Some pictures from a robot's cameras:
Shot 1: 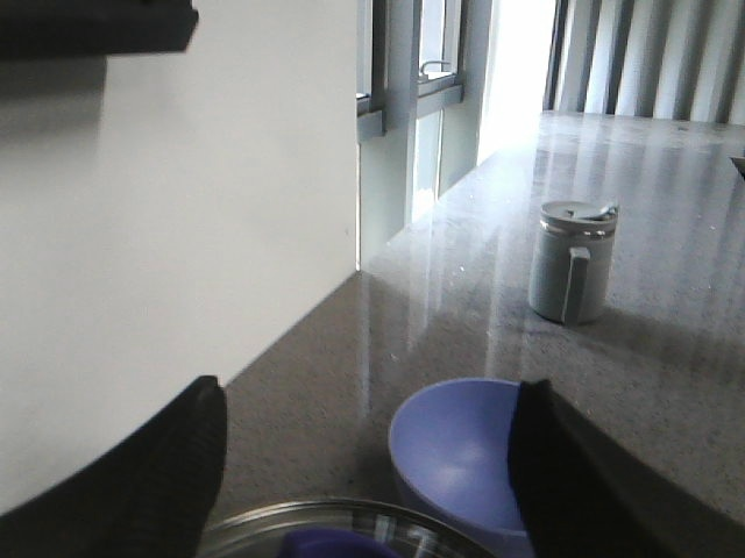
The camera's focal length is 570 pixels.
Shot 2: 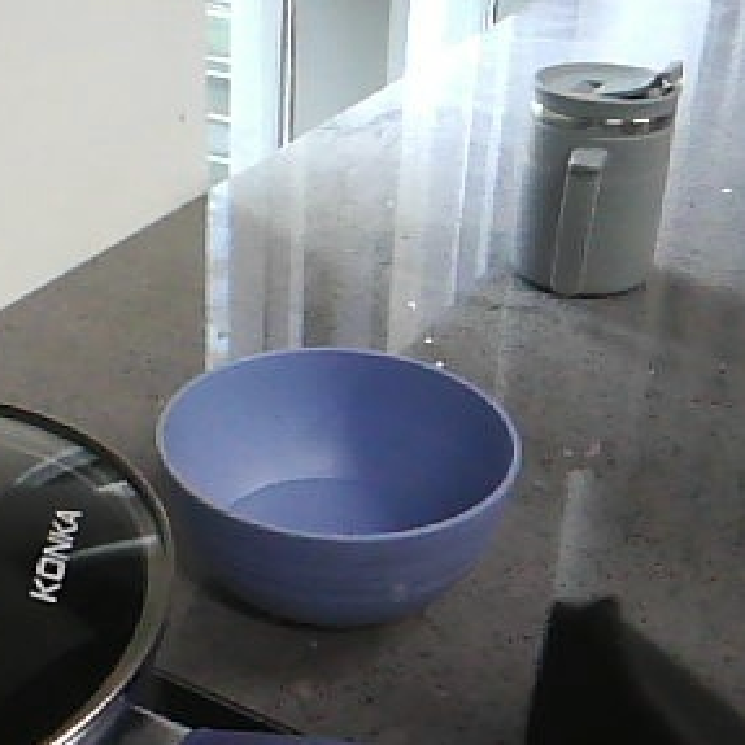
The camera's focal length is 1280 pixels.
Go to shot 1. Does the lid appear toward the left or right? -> right
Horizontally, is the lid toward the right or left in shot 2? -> left
